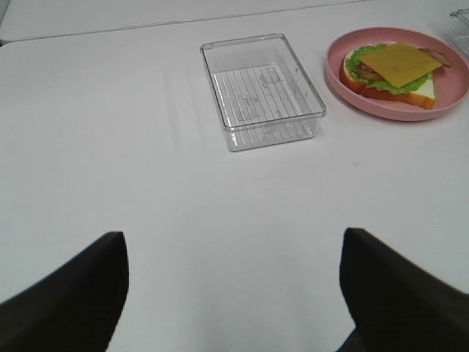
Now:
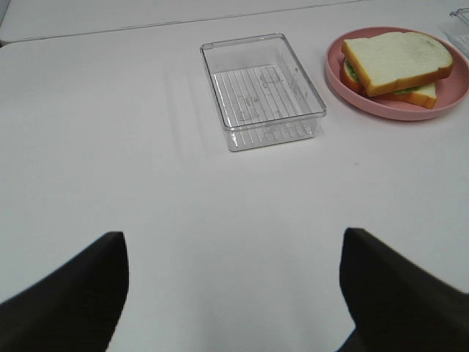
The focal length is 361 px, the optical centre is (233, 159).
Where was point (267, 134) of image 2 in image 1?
[267, 134]
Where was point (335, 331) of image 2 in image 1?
[334, 330]
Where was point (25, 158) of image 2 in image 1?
[25, 158]
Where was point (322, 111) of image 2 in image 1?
[322, 111]
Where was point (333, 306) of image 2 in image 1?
[333, 306]
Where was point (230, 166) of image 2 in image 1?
[230, 166]
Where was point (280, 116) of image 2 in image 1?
[280, 116]
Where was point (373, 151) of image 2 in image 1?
[372, 151]
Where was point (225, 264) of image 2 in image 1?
[225, 264]
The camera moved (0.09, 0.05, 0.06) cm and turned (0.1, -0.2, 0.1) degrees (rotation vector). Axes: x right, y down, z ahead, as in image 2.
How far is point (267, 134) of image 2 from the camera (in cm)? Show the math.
Match in image 1: (267, 134)
Lens distortion: small
Without the rotation = (267, 134) rotated by (-0.1, 0.2, -0.1) degrees = (268, 135)
Disparity in x = 268 - 267 = 1 px, too small to triangulate
Depth by eye ≈ 40.1 cm
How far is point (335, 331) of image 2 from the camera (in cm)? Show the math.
Match in image 1: (334, 330)
Lens distortion: small
Without the rotation = (334, 330) rotated by (-0.1, 0.2, -0.1) degrees = (336, 331)
Disparity in x = 336 - 335 = 1 px, too small to triangulate
Depth by eye ≈ 26.9 cm
